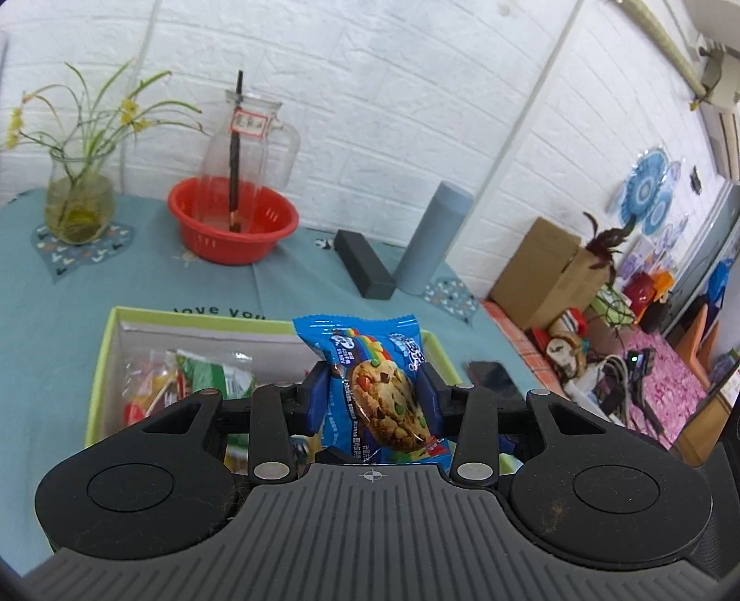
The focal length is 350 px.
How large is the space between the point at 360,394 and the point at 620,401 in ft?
2.45

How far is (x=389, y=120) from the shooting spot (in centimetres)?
53.1

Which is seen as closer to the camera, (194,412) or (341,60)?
(194,412)

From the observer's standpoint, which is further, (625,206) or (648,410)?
(625,206)

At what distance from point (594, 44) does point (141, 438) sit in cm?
91.6

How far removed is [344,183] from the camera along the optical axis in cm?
58.0

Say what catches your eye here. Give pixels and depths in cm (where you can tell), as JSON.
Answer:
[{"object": "plant vase", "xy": [79, 208]}, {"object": "black case", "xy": [366, 271], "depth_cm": 50.9}, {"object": "blue cookie packet", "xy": [376, 384], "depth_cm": 13.6}, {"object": "red basket", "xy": [231, 222]}, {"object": "green snack box", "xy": [104, 352], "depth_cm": 16.4}, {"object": "grey bottle", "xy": [433, 241], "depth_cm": 52.0}]

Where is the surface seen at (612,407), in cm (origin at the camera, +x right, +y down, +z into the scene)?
(52.6, 26.3, 61.0)

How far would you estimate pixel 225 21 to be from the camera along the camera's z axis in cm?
33.7

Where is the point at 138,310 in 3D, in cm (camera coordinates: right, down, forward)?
(-16.9, 1.5, 20.2)

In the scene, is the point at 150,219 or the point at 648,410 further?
the point at 648,410

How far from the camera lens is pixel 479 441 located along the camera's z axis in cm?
7.2

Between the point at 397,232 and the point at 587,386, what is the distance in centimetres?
55.4

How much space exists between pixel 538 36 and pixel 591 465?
73.0 centimetres

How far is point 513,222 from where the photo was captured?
0.78 metres

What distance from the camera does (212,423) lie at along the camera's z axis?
0.08 m

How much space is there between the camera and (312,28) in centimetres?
39.0

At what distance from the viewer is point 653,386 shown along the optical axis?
0.98 meters
